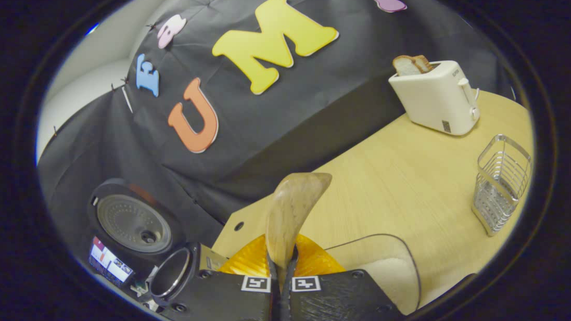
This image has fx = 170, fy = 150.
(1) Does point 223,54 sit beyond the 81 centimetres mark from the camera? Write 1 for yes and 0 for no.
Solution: 0
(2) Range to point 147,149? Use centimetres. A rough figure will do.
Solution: 82 centimetres.
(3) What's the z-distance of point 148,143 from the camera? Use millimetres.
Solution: Roughly 825 millimetres from the viewpoint.
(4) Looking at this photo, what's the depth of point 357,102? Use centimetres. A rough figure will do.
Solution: Around 48 centimetres.
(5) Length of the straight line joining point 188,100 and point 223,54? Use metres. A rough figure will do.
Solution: It comes to 0.28 metres.
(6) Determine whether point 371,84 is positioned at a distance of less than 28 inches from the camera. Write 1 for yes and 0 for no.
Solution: 1
